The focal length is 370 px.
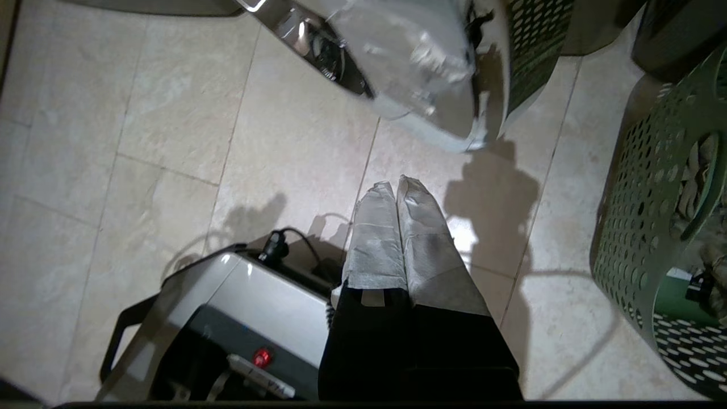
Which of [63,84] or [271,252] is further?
[63,84]

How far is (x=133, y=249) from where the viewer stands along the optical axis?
97.4 centimetres

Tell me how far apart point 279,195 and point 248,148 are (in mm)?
141

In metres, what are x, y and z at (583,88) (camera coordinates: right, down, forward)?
(0.405, -0.216, 0.673)

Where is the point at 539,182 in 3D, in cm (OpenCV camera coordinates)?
(33.1, -4.3, 68.7)

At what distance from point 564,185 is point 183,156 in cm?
87.7

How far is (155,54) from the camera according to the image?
0.971 meters

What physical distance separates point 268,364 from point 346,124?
502 millimetres

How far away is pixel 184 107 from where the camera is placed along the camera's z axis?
937 mm

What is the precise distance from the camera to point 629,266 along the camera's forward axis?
0.442m

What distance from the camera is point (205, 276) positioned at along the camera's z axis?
1.889 feet

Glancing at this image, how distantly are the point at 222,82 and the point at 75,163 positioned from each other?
538mm

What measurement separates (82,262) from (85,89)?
19.51 inches

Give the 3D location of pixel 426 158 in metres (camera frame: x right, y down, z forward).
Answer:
(0.127, -0.095, 0.750)

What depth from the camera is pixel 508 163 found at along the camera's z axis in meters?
0.705

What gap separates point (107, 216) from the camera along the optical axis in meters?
1.005

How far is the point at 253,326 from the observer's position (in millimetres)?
556

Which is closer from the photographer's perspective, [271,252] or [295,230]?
[271,252]

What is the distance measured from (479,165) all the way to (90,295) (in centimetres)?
109.8

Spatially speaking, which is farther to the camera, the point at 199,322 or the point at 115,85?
the point at 115,85

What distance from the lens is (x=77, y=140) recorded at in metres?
1.048
